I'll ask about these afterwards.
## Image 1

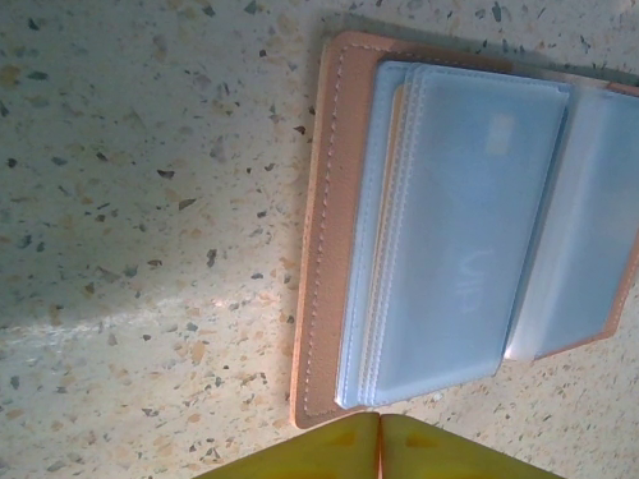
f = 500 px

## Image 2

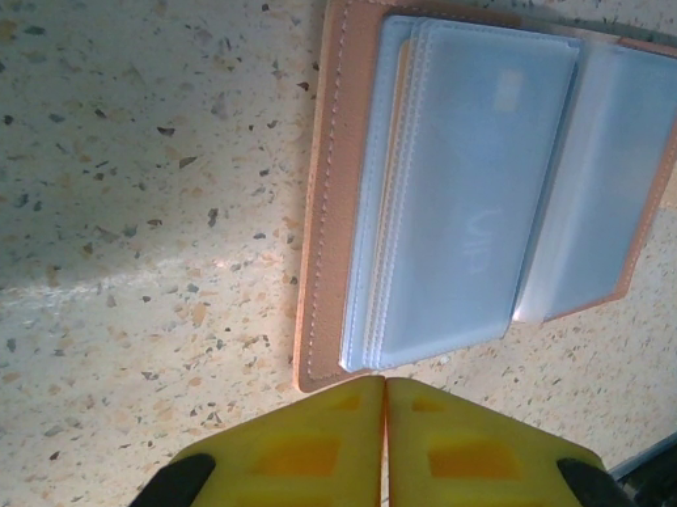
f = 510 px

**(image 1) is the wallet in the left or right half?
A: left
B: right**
B

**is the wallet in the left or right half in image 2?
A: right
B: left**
A

